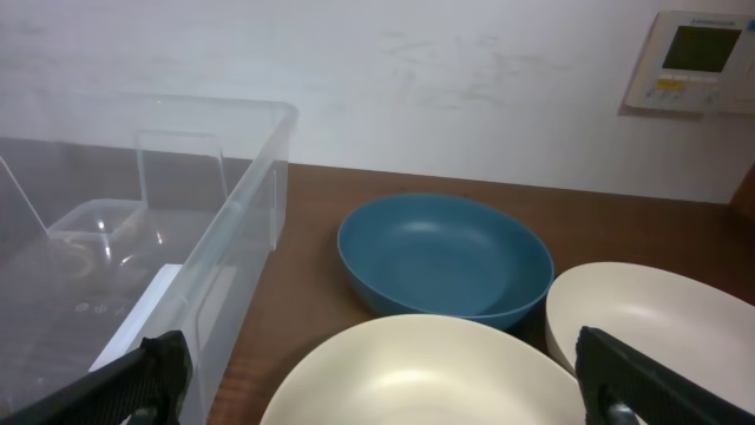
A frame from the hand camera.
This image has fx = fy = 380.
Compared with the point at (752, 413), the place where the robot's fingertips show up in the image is higher.
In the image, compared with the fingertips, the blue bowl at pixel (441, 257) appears higher.
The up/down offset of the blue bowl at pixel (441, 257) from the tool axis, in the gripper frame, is 15.1 cm down.
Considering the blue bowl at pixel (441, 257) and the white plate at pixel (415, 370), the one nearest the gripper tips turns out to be the white plate.
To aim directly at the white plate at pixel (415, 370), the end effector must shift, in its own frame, down.
